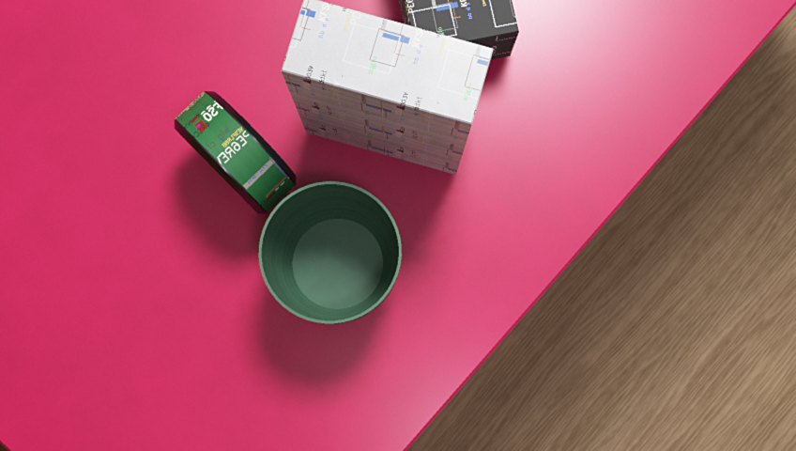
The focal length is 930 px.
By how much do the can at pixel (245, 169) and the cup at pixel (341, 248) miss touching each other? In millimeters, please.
9 millimetres

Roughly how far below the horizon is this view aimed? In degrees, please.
82°

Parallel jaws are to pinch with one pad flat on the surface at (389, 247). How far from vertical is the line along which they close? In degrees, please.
76°

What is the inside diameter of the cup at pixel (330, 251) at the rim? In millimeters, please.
84 millimetres

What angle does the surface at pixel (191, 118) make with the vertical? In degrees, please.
51°

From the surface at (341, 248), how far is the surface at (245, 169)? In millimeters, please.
102 millimetres

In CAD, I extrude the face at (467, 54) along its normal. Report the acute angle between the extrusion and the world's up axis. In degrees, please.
0°

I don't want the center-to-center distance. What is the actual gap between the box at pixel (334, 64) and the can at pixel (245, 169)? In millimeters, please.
29 millimetres

